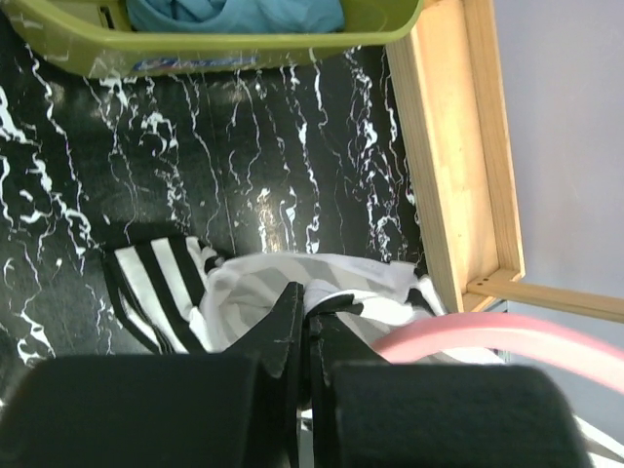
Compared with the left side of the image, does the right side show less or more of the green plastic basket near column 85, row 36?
less
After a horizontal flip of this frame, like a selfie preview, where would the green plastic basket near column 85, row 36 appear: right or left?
right
